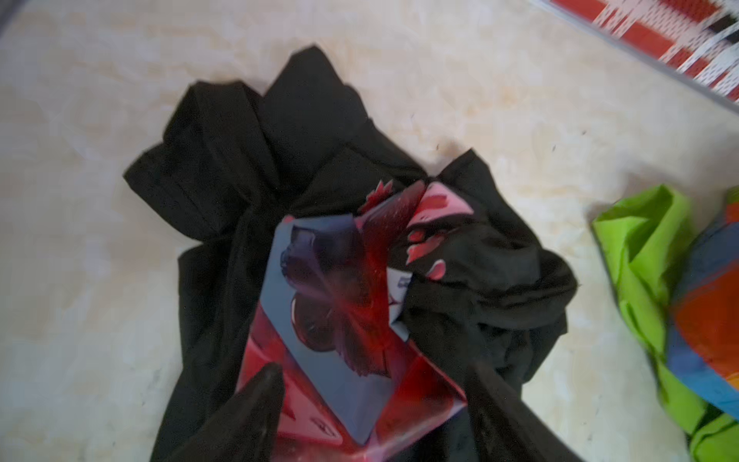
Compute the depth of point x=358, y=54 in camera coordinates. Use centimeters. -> About 23.7 centimeters
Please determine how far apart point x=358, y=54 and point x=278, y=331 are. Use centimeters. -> About 22.7 centimeters
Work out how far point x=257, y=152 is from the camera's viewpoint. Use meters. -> About 0.164 meters
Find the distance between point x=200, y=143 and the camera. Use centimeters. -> About 16.8 centimeters
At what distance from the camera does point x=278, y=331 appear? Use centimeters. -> About 12.3 centimeters
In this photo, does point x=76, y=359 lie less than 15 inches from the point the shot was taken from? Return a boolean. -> True
